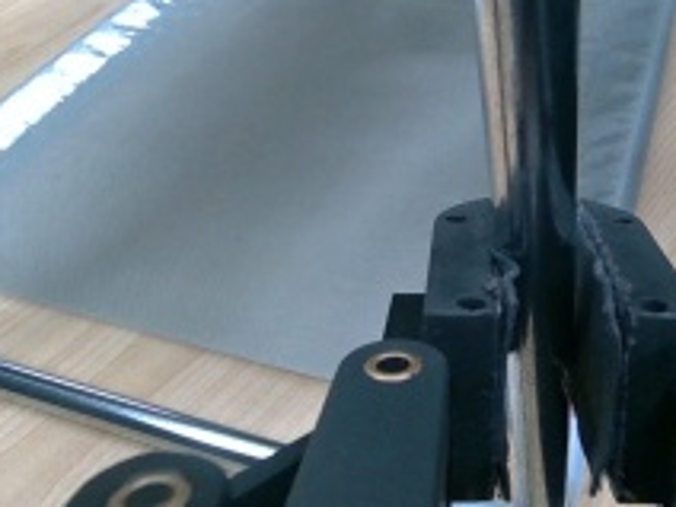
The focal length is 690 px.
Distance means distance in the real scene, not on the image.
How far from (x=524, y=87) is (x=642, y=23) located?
0.855 ft

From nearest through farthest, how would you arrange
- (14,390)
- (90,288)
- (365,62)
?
(14,390) < (90,288) < (365,62)

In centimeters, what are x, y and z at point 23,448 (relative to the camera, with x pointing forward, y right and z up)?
(21.0, -8.4, -5.3)

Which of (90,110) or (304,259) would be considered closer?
(304,259)

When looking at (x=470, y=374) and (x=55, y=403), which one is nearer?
(x=470, y=374)

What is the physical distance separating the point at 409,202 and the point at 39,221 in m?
0.137

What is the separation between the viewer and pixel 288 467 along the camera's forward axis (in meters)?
0.071

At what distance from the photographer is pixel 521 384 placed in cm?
9.4

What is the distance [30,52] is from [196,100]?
0.117 metres

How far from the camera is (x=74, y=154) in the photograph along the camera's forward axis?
0.996 ft

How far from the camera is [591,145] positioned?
244 mm

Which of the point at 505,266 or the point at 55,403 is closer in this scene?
the point at 505,266

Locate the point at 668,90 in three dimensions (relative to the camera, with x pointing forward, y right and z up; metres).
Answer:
(0.256, 0.131, 0.065)

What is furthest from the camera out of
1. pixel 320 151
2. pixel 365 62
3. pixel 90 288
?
pixel 365 62

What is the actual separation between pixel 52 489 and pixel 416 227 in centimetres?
12.7

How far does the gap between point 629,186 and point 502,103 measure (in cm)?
17.0

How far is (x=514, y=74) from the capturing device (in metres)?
0.074

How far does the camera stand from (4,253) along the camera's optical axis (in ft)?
0.883

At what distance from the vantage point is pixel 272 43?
0.337 metres

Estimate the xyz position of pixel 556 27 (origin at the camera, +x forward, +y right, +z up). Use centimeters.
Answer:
(7.0, 2.3, 2.4)

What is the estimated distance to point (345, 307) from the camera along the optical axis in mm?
218

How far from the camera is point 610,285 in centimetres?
8.0
